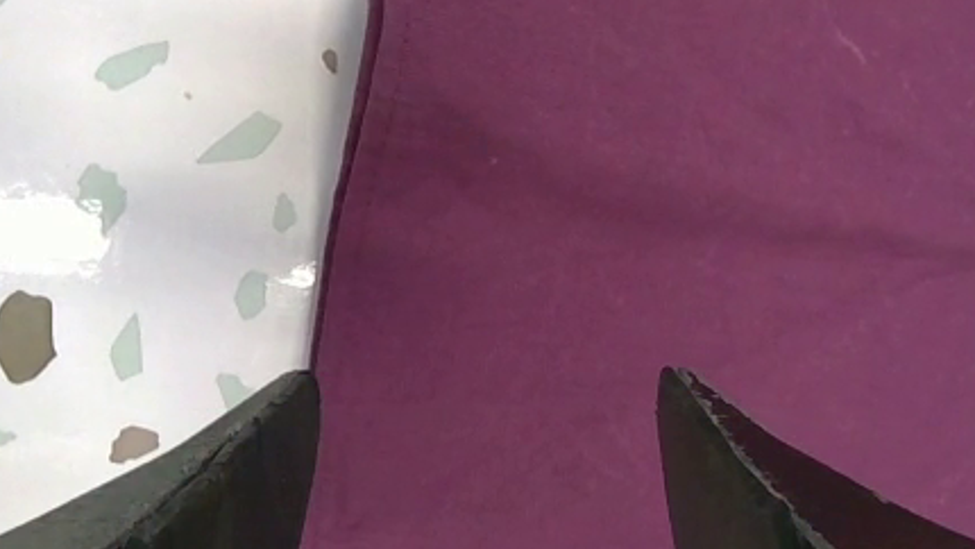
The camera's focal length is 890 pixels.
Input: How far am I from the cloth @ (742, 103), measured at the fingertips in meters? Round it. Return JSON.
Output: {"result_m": 0.11}
